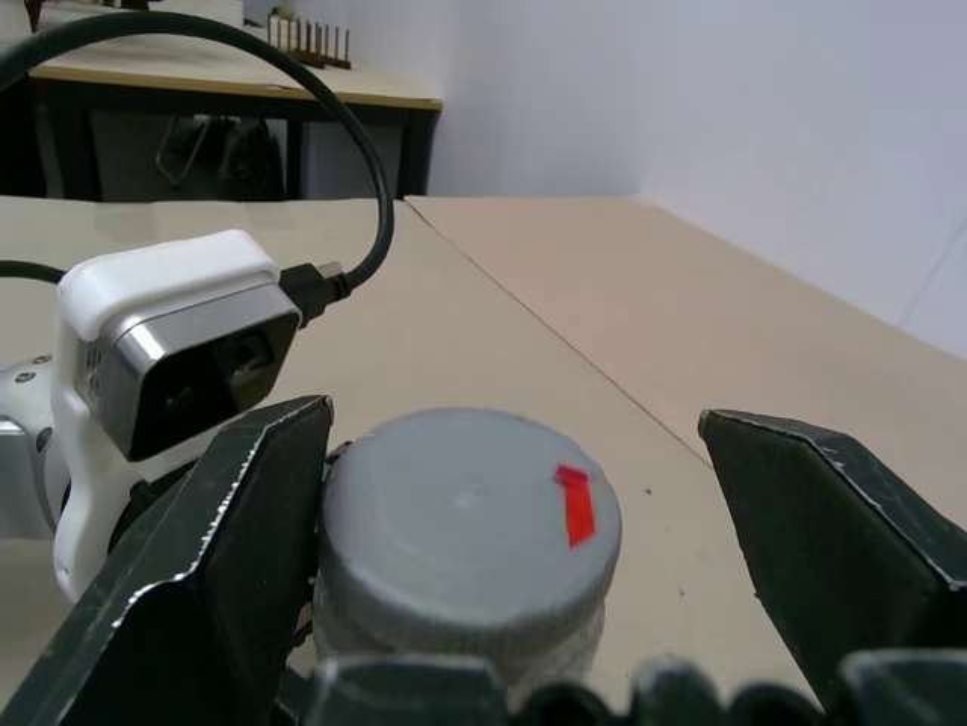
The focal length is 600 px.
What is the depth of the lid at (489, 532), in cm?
8.7
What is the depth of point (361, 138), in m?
0.21
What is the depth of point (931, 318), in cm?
59.2
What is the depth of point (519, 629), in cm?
7.3
